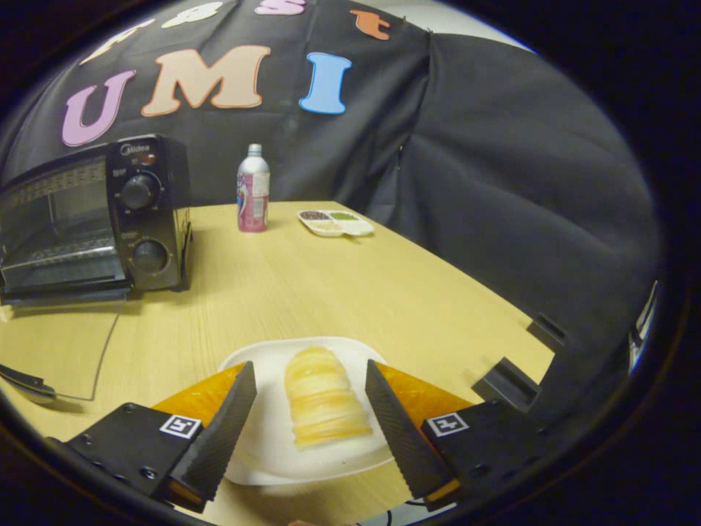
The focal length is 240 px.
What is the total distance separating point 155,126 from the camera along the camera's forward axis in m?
0.379

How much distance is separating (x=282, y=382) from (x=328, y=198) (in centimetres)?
76.5

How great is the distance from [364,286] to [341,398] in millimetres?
222

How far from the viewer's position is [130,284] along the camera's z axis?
182 mm

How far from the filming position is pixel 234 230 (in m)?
0.464

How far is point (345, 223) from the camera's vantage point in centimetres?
54.9

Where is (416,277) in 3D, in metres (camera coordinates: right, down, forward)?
(0.112, 0.028, 0.394)

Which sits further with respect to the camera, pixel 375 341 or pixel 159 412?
pixel 375 341

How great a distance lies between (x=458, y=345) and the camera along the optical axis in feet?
0.815

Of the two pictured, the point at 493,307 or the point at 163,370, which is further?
the point at 493,307

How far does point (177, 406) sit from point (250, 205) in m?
0.444

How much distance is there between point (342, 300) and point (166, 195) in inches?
9.63

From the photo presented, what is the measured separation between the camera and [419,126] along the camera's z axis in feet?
2.591

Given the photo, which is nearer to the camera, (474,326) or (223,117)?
(474,326)

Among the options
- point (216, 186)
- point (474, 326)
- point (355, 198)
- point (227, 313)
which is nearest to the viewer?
point (227, 313)

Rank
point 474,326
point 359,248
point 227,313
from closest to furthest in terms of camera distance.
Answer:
point 227,313
point 474,326
point 359,248

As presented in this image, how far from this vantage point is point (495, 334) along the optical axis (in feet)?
0.898

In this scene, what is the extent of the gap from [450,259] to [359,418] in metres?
0.757

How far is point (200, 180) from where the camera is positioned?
0.560 metres

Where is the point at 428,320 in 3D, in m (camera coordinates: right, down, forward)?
(0.102, 0.082, 0.287)

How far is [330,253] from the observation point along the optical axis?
427 millimetres

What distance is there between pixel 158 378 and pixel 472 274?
81.7cm

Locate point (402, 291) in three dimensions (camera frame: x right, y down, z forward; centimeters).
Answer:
(7.8, 4.8, 34.4)
